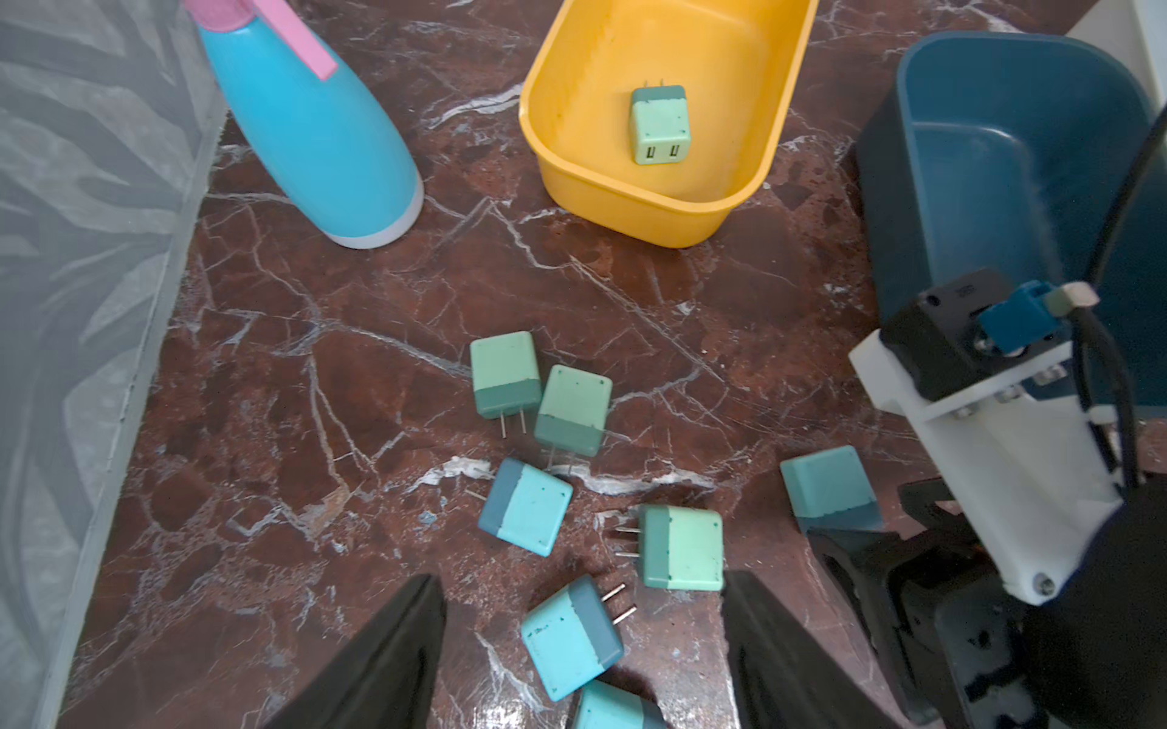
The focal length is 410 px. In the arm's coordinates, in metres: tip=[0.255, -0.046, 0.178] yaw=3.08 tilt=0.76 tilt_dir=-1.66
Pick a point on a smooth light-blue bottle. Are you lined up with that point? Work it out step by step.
Smooth light-blue bottle: pixel (322, 135)
Spot straight below the gripper: (575, 531)
Error right in the image ≈ -0.141 m
Error up in the image ≈ 0.200 m
Image right, in the arm's axes = (cos(yaw), sin(yaw)) = (cos(3.08), sin(3.08)) = (-0.998, 0.062)
Image up, in the arm's axes = (-sin(yaw), cos(yaw)) = (-0.062, -0.998)
Move = error right · image right + error up · image up = -0.141 · (-0.998, 0.062) + 0.200 · (-0.062, -0.998) = (0.128, -0.208) m
Goal = tip + move = (0.255, -0.046) + (0.128, -0.208) = (0.383, -0.254) m
Length of the move = √(0.128² + (-0.208)²) = 0.244 m
Lined up (within 0.02 m)? 0.244 ≥ 0.02, so no
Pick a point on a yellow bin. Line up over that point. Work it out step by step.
Yellow bin: pixel (727, 49)
Spot straight below the gripper: (575, 531)
Error right in the image ≈ 0.130 m
Error up in the image ≈ 0.361 m
Image right, in the arm's axes = (cos(yaw), sin(yaw)) = (cos(3.08), sin(3.08)) = (-0.998, 0.062)
Image up, in the arm's axes = (-sin(yaw), cos(yaw)) = (-0.062, -0.998)
Move = error right · image right + error up · image up = 0.130 · (-0.998, 0.062) + 0.361 · (-0.062, -0.998) = (-0.152, -0.352) m
Goal = tip + move = (0.255, -0.046) + (-0.152, -0.352) = (0.103, -0.398) m
Length of the move = √((-0.152)² + (-0.352)²) = 0.383 m
Lined up to begin with (within 0.02 m)? 0.383 ≥ 0.02, so no
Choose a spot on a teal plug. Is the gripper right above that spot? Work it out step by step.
Teal plug: pixel (658, 117)
Spot straight below the gripper: (575, 531)
Error right in the image ≈ 0.062 m
Error up in the image ≈ 0.268 m
Image right, in the arm's axes = (cos(yaw), sin(yaw)) = (cos(3.08), sin(3.08)) = (-0.998, 0.062)
Image up, in the arm's axes = (-sin(yaw), cos(yaw)) = (-0.062, -0.998)
Move = error right · image right + error up · image up = 0.062 · (-0.998, 0.062) + 0.268 · (-0.062, -0.998) = (-0.078, -0.264) m
Goal = tip + move = (0.255, -0.046) + (-0.078, -0.264) = (0.177, -0.310) m
Length of the move = √((-0.078)² + (-0.264)²) = 0.275 m
Lined up (within 0.02 m)? 0.275 ≥ 0.02, so no
